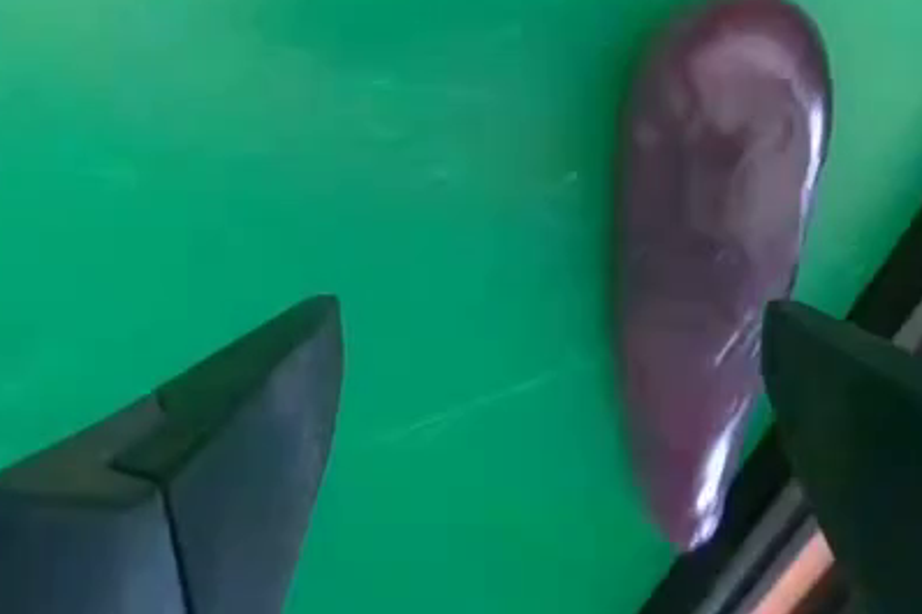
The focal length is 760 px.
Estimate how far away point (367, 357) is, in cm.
20.8
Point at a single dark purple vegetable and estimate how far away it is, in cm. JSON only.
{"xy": [716, 246], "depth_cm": 15.7}
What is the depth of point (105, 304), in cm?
19.6
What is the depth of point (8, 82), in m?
0.168
